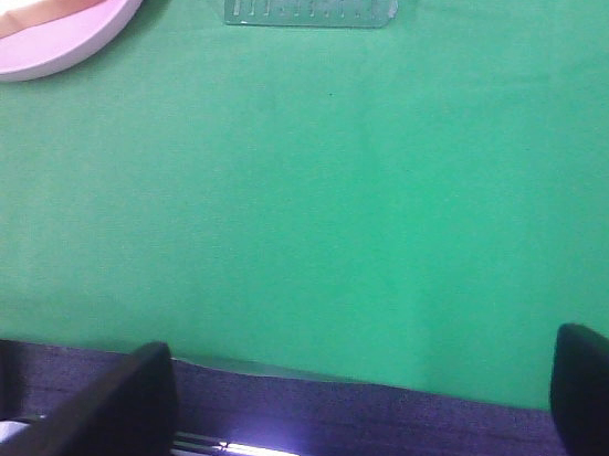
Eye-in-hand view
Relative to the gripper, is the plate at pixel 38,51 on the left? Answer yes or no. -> yes
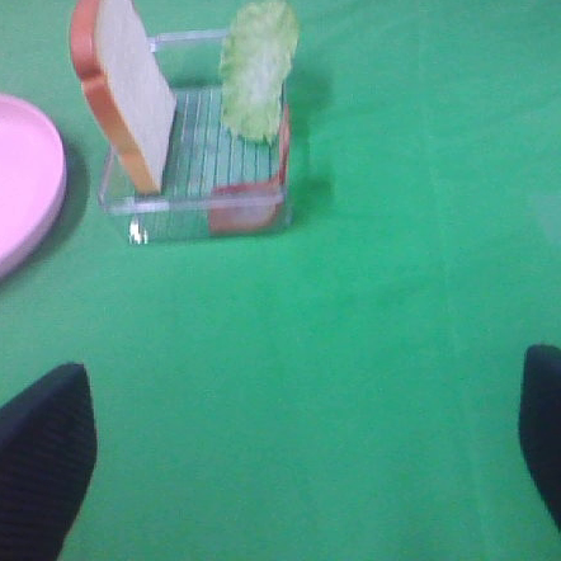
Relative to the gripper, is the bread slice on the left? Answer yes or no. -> yes
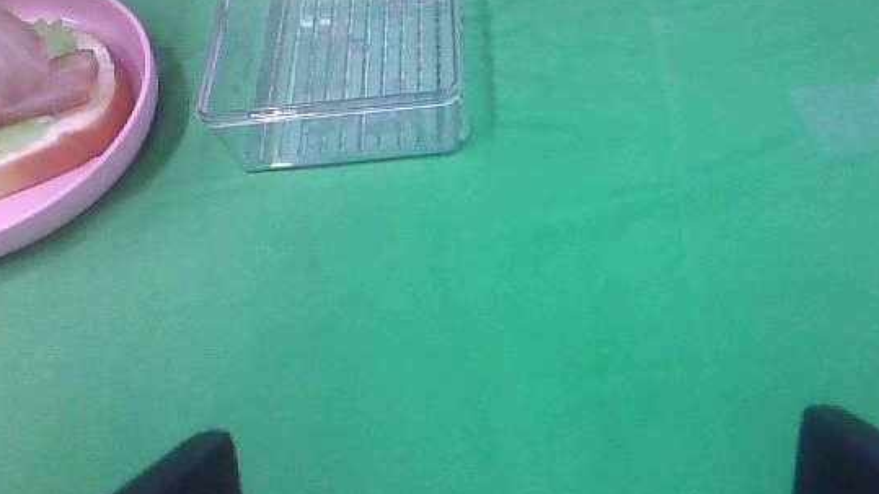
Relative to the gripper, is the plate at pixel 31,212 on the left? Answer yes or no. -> yes
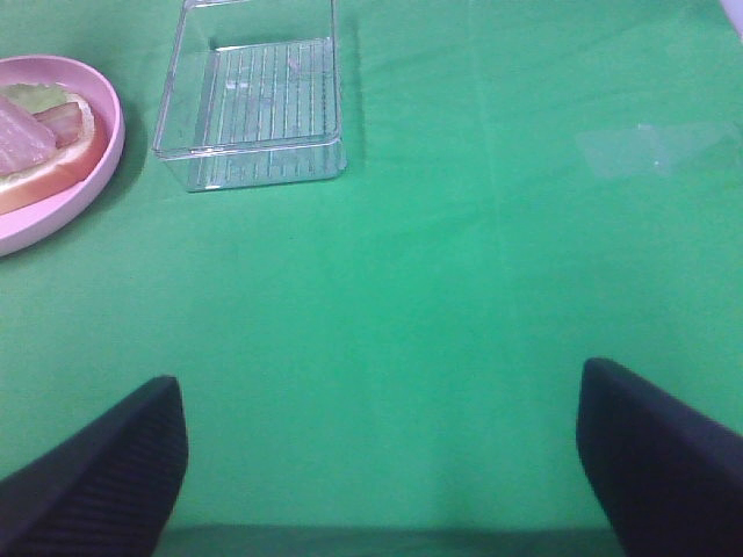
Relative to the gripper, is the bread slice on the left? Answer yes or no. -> yes
